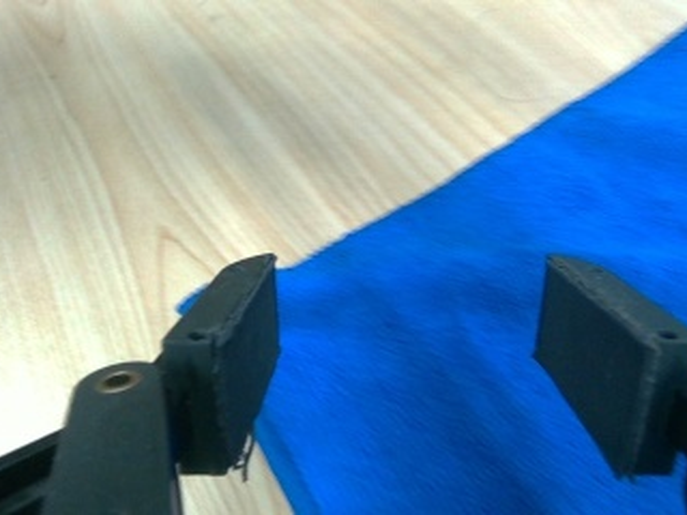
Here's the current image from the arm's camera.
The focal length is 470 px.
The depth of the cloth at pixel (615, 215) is 6.2 in.
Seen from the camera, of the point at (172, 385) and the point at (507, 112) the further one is the point at (507, 112).
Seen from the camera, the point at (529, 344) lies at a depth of 5.4 in.
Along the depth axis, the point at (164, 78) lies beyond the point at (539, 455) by 3.9 in.
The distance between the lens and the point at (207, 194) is 7.1 in.
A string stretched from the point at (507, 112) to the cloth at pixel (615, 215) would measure 2.4 in.
